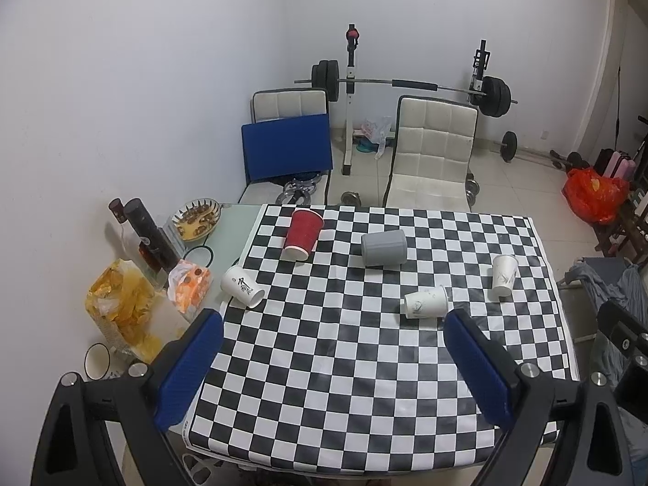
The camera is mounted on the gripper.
Q1. Give me the direct distance from the white cup at <242, 286> to the grey cup at <384, 247>. (in centimeters) Return JSON.
A1. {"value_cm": 34.1}

Q2. Give me the direct distance from the dish at <196, 219> to the checkered tablecloth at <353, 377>. (in centimeters) Return JSON.
A2. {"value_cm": 65.8}

Q3. Give me the direct distance from the barbell rack at <403, 84> to the red cup at <303, 234>. (in centimeters) Return JSON.
A3. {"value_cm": 166.5}

Q4. i need the depth for the red cup at <303, 234>
(in centimeters) Return JSON.
A4. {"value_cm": 70.2}

Q5. how wide the red cup at <303, 234> is, in centimeters? Return JSON.
A5. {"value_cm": 7.7}

Q6. Please work out how wide the grey cup at <384, 247> is. (in centimeters) Return JSON.
A6. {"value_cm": 11.1}

Q7. How far does the red cup at <303, 234> extend at its longest, in centimeters? Return JSON.
A7. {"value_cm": 13.6}

Q8. closest to cam between the grey cup at <384, 247> and the dish? Return JSON.
A8. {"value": "grey cup"}

